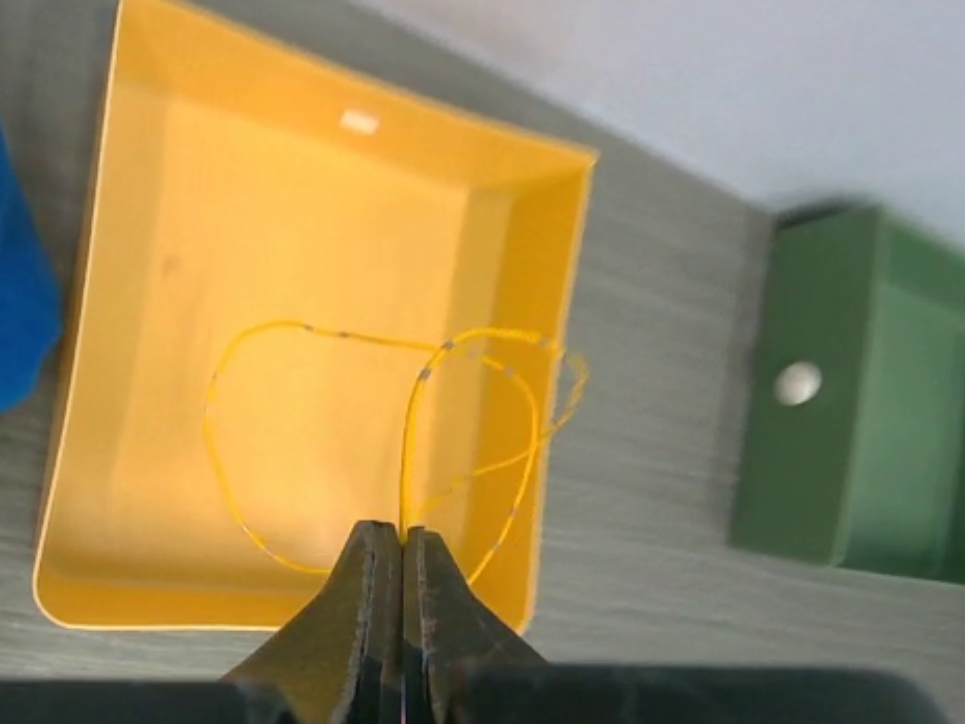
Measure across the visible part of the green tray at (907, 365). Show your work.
Real size ≈ 20.5 cm
Edge pixels: (882, 573), (932, 238)
Size in pixels = √((932 - 882)² + (573 - 238)²) = 339 px
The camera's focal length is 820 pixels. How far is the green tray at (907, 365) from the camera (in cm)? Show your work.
Distance from the camera = focal length · real size / size in pixels = 820 · 20.5 / 339 = 49.6 cm
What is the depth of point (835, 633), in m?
0.491
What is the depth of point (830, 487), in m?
0.400
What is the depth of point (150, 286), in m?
0.312
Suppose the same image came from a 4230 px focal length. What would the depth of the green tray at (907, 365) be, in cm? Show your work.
Distance from the camera = focal length · real size / size in pixels = 4230 · 20.5 / 339 = 255.8 cm
